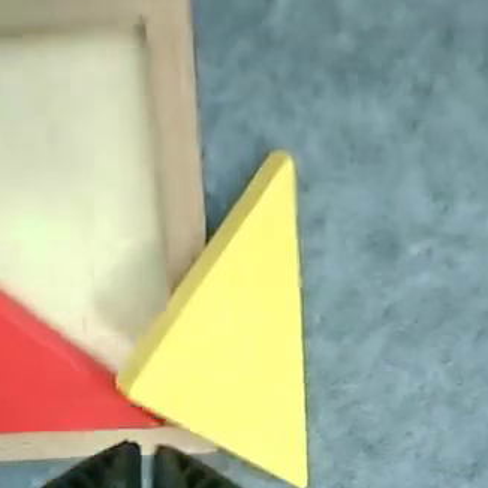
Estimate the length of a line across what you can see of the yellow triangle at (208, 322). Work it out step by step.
Physical size ~ 3.9 cm
Edge pixels: (154, 325), (302, 319)
Size in pixels = sqrt((302 - 154)**2 + (325 - 319)**2) = 148 px
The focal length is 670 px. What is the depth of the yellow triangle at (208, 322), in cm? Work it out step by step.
Distance from the camera = focal length * physical size / size in pixels = 670 * 3.9 / 148 = 17.7 cm
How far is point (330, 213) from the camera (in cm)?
16.7
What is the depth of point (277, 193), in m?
0.160
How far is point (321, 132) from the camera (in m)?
0.160
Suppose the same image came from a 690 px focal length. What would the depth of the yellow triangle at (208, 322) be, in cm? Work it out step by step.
Distance from the camera = focal length * physical size / size in pixels = 690 * 3.9 / 148 = 18.2 cm
